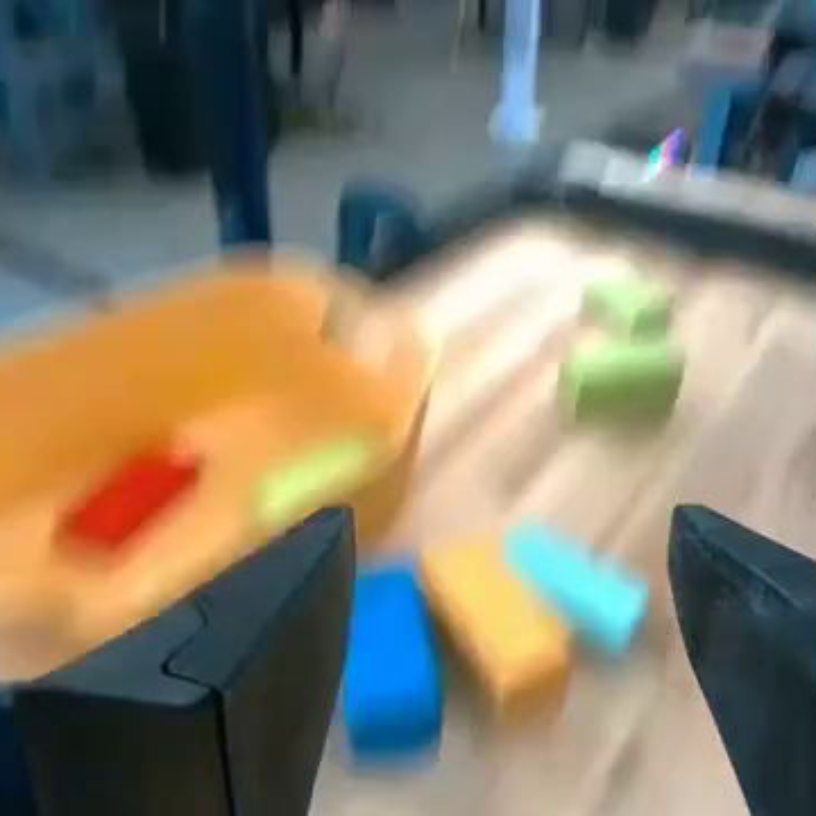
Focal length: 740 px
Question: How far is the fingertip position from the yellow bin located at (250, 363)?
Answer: 29.8 centimetres

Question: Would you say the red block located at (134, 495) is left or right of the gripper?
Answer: left

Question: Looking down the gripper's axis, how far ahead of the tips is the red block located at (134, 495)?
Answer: 19.2 centimetres

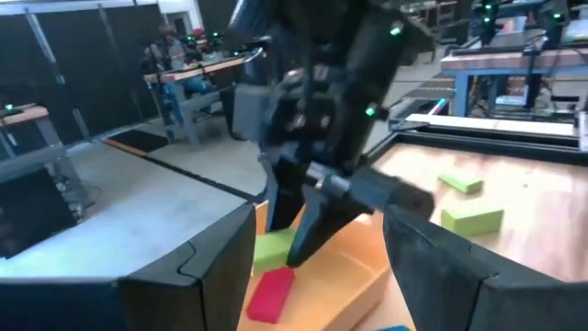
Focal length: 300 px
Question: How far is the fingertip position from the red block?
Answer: 22.1 centimetres

